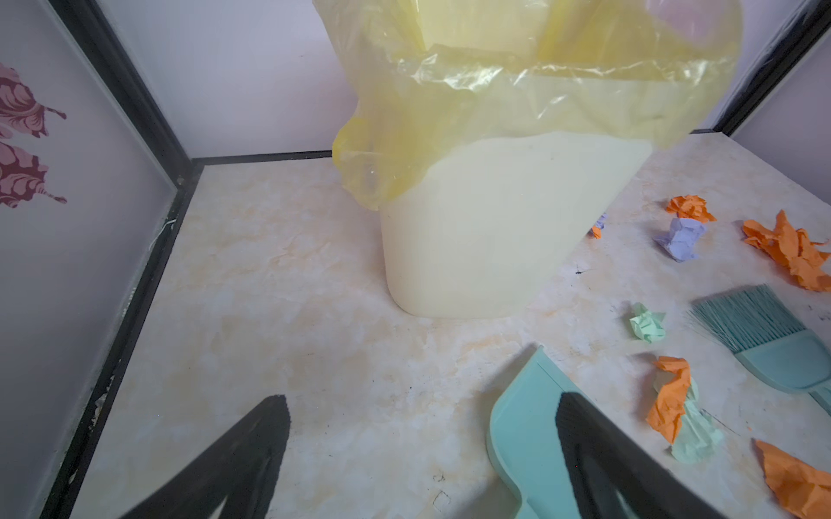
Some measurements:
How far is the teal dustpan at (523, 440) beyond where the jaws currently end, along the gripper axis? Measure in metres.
About 0.109 m.
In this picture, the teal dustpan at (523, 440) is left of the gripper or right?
That's right.
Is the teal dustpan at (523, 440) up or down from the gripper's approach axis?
It's down in the gripper's frame.
